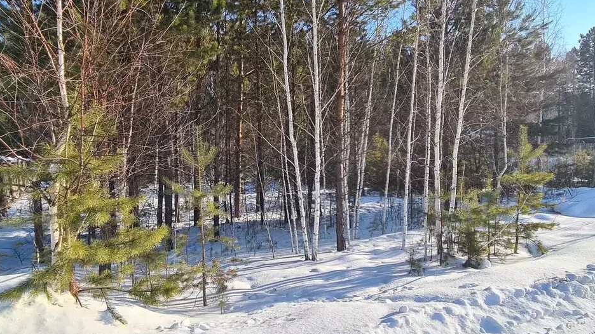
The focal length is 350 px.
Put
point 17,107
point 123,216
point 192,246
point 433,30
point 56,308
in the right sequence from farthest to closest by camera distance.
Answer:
1. point 192,246
2. point 433,30
3. point 17,107
4. point 123,216
5. point 56,308

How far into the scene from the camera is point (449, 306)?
161 inches

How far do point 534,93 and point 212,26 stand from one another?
1494 centimetres

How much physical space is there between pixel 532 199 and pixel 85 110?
26.1 ft

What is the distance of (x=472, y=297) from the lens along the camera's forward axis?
4382 mm

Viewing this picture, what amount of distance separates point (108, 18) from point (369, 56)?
294 inches

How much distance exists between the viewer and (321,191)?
19.6 meters

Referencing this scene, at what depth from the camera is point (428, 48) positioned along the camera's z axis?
27.0 feet

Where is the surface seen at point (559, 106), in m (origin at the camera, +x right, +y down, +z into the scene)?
(24.49, -5.63, 33.07)

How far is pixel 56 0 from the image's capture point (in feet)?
11.4

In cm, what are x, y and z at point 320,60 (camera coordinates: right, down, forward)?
(59, -271, 889)

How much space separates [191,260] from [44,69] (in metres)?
7.06

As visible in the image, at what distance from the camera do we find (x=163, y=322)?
421 centimetres

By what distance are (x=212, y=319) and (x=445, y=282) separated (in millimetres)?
3573

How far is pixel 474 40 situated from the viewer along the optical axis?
11717mm

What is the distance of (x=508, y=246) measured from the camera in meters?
6.94

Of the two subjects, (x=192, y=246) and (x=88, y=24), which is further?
(x=192, y=246)

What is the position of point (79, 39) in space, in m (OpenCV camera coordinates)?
(-2.20, -1.29, 3.48)

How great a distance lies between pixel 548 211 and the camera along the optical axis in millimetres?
15247

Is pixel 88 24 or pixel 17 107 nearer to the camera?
pixel 88 24

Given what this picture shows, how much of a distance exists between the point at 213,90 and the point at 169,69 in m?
5.65

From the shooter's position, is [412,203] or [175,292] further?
[412,203]

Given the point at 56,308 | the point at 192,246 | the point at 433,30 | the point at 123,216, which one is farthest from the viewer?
the point at 192,246
